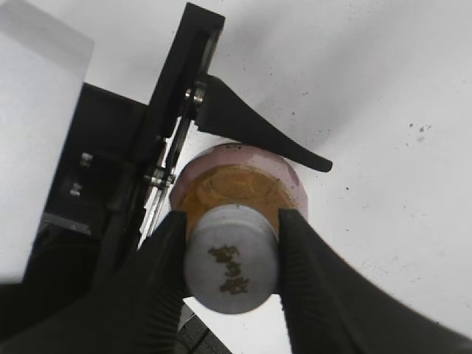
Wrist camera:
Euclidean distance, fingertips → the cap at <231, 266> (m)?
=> 0.015 m
